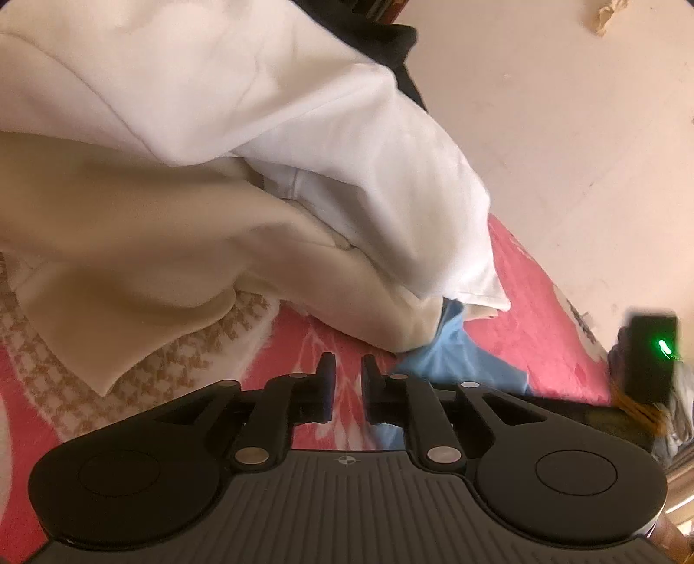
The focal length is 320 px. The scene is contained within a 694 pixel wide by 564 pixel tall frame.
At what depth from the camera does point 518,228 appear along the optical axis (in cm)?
133.2

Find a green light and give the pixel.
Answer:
(665, 348)

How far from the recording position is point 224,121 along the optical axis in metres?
0.10

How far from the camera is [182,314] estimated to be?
0.513 ft

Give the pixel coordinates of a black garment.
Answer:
(390, 47)

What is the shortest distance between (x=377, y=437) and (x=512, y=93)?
1.50 metres

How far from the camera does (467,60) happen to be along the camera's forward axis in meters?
1.18

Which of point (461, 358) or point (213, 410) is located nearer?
point (213, 410)

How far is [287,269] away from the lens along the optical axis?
174mm

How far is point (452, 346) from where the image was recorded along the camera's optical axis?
292mm

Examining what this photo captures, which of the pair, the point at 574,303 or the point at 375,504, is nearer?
the point at 375,504

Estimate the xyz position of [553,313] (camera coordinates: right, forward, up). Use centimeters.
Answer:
(38.4, 52.2, -5.2)

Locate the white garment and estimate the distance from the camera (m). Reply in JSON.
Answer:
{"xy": [303, 108], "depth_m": 0.118}

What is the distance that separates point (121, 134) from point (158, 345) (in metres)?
0.10

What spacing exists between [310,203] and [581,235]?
1.45 meters

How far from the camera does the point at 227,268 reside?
6.43 inches

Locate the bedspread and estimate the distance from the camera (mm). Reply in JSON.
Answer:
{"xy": [541, 329], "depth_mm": 454}

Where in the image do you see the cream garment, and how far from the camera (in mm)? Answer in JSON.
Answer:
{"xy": [152, 242], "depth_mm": 122}

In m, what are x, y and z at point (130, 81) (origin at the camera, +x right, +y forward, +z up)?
(-0.069, 0.070, 0.064)

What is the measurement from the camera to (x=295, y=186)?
5.76 inches

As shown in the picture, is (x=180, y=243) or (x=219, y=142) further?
(x=180, y=243)

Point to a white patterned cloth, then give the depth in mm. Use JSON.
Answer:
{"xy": [195, 352], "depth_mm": 161}

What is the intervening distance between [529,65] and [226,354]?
1.57 m
